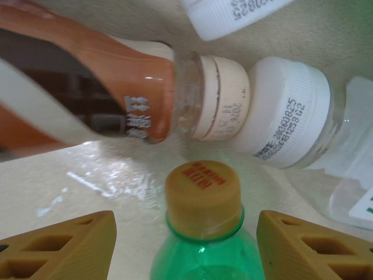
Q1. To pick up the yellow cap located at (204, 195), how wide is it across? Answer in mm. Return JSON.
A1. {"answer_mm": 27}

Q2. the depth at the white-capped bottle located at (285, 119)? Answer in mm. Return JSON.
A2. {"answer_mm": 70}

